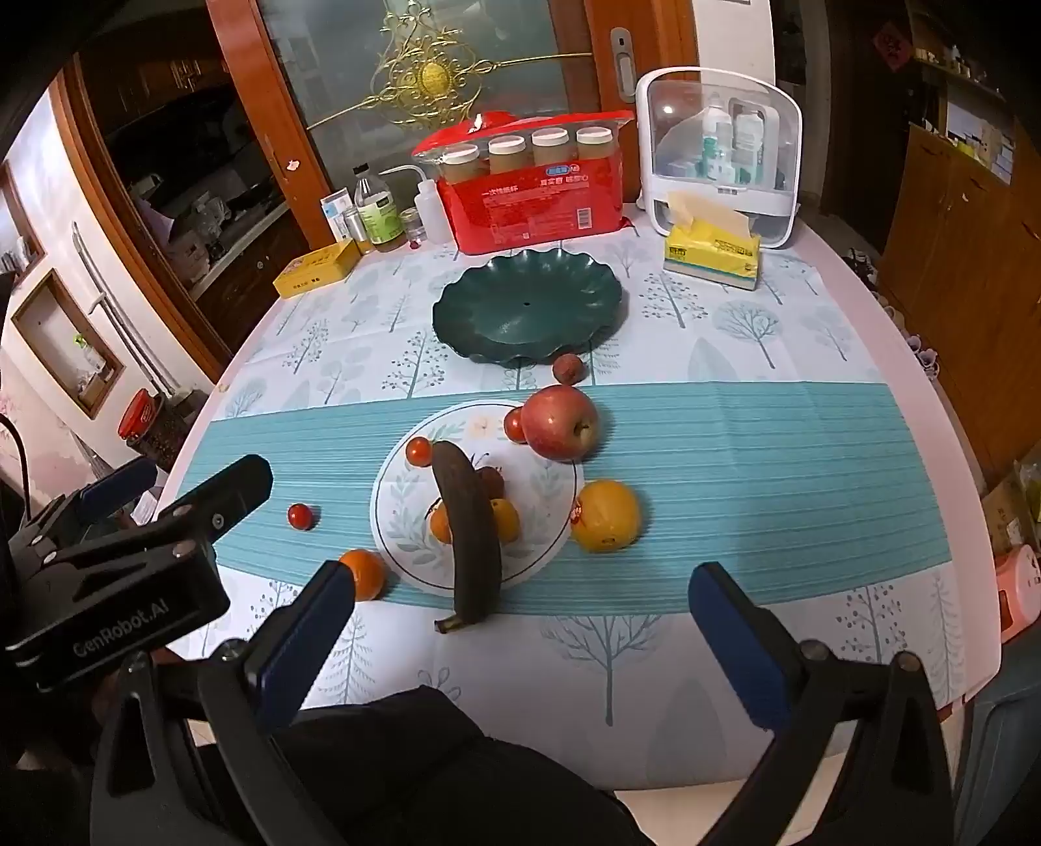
Would the apple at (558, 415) have a bigger row number than the large orange at (366, 565) in an image array where row 0 is the top? -> no
Treating the picture as a map oriented with south at the top, which is further south: the large orange at (366, 565) or the apple? -> the apple
To put the apple on the opposite side of the large orange at (366, 565) in the camera's view, should it be moved right or left? -> left
Poking the apple so it drifts away from the large orange at (366, 565): right or left side, as the camera sees it? -> left
